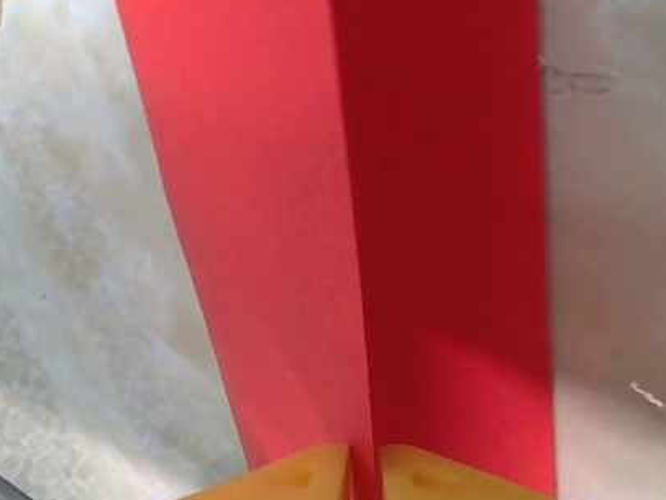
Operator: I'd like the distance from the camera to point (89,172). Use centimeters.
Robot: approx. 18.0 cm
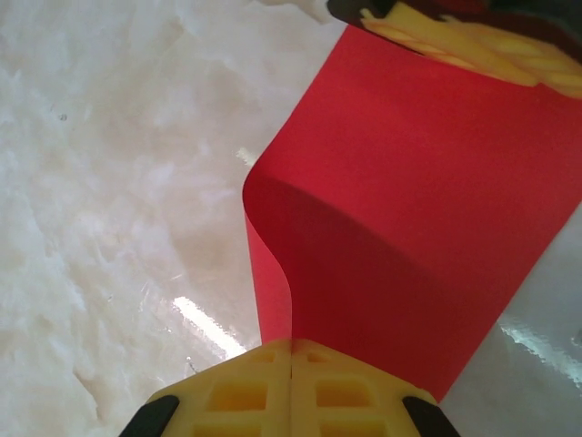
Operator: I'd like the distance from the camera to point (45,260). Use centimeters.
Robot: approx. 16.8 cm
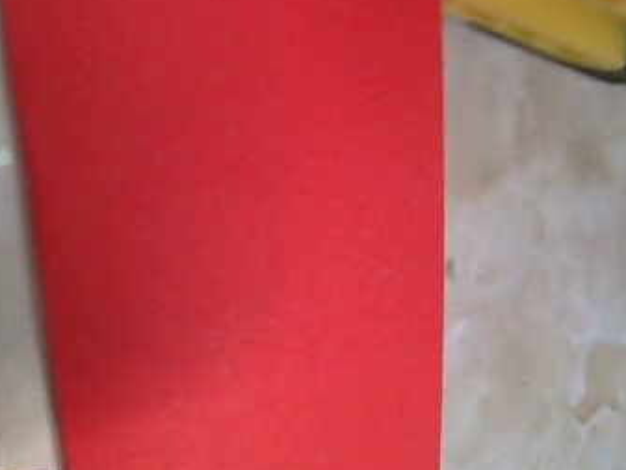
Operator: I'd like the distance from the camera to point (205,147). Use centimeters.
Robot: approx. 14.6 cm
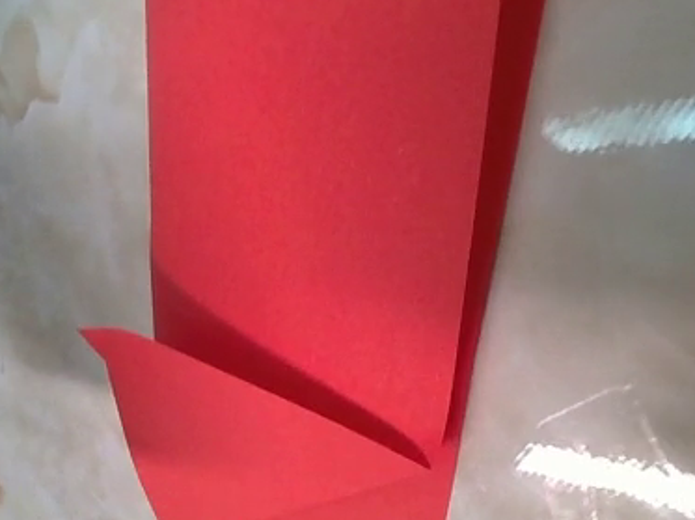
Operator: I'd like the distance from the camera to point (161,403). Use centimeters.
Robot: approx. 20.3 cm
